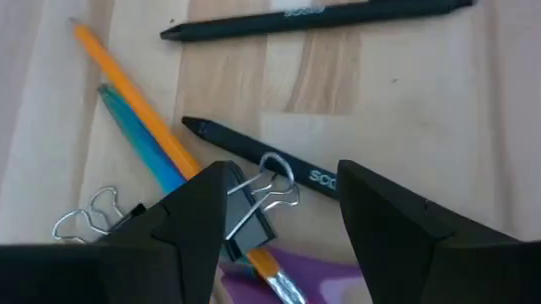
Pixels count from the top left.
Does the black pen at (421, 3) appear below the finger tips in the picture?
No.
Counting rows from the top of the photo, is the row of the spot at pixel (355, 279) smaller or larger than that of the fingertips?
The row number is larger for the spot at pixel (355, 279).
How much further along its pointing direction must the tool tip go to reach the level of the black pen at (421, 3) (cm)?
5.9 cm.
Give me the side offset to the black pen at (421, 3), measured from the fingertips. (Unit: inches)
I'd say 2.5 in to the right.
